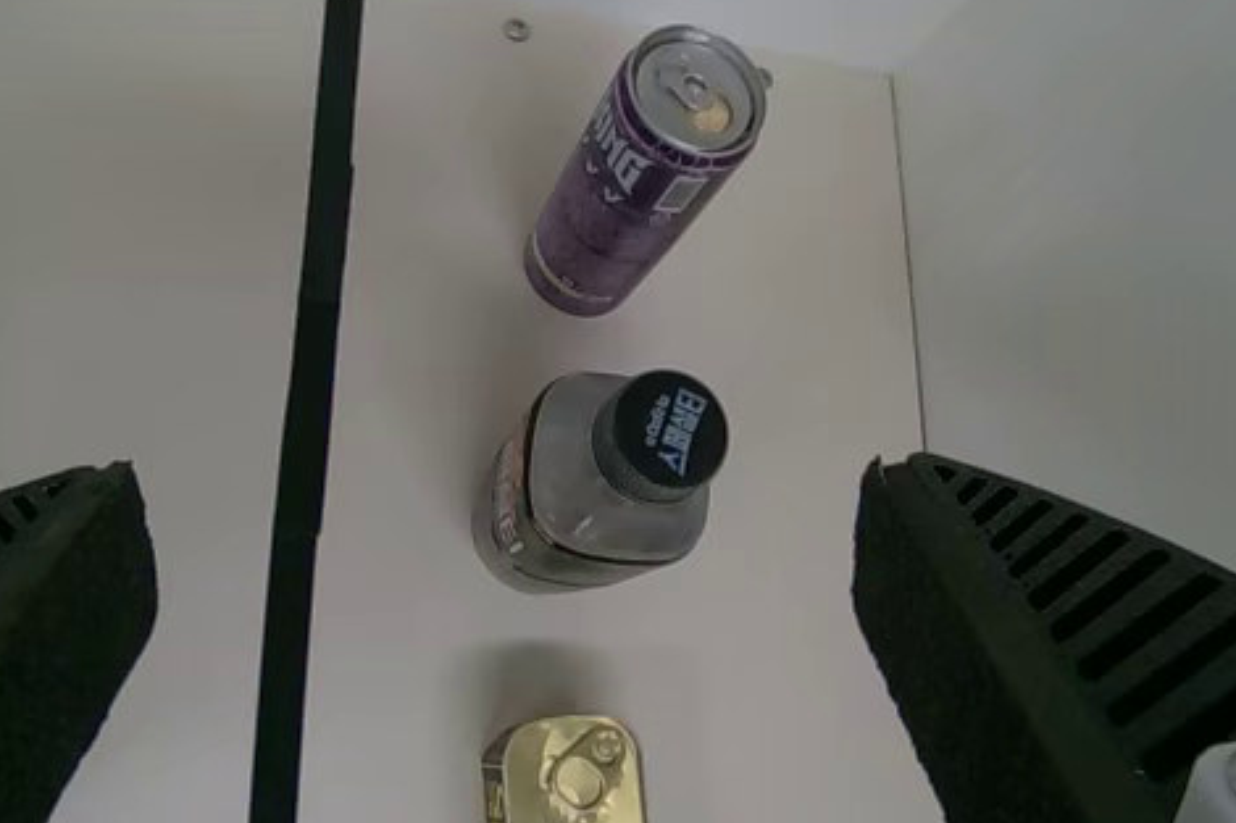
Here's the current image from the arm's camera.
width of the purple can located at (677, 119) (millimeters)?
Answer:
53 mm
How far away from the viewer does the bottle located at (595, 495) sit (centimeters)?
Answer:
33.7 cm
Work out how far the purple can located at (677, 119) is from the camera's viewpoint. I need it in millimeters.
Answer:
369 mm
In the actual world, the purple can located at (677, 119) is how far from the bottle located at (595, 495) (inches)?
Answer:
5.5 in
